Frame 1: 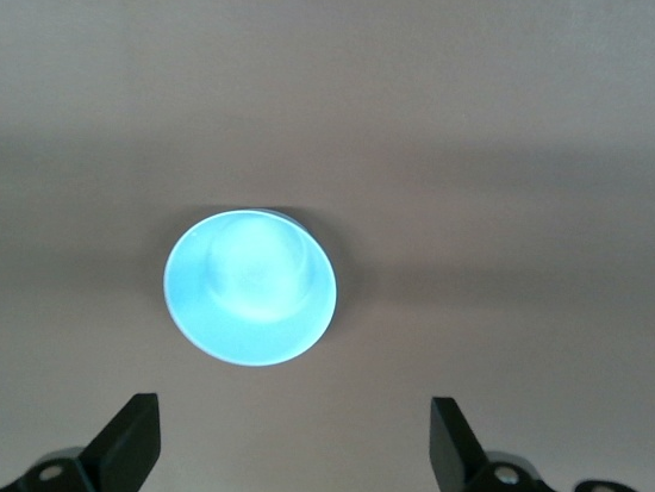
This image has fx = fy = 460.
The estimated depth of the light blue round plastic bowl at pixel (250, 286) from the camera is 36.9 centimetres.
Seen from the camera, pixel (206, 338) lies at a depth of 34.5 centimetres.
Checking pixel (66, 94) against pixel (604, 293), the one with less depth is pixel (66, 94).
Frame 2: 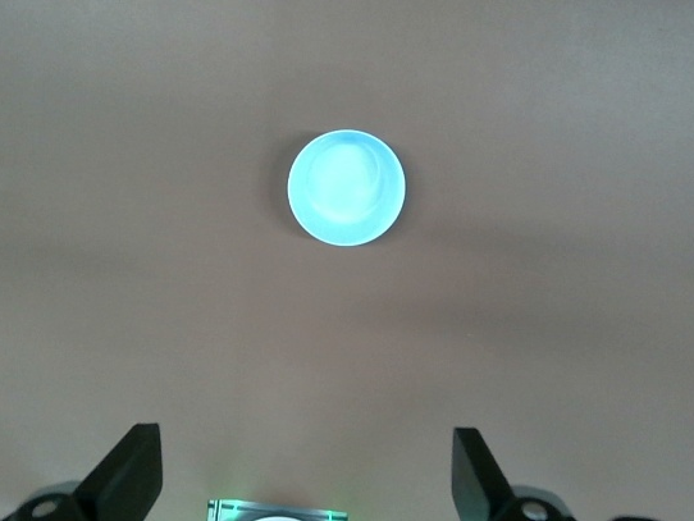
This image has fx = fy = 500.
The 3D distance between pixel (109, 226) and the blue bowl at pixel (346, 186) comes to 26.9 centimetres.
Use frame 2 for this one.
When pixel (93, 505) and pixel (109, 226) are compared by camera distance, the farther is pixel (109, 226).
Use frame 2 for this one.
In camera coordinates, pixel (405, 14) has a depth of 49.1 centimetres.
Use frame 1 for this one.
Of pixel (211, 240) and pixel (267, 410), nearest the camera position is pixel (211, 240).
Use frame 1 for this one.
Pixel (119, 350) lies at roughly 39.3 centimetres from the camera.
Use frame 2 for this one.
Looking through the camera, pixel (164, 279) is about 57.4 centimetres away.
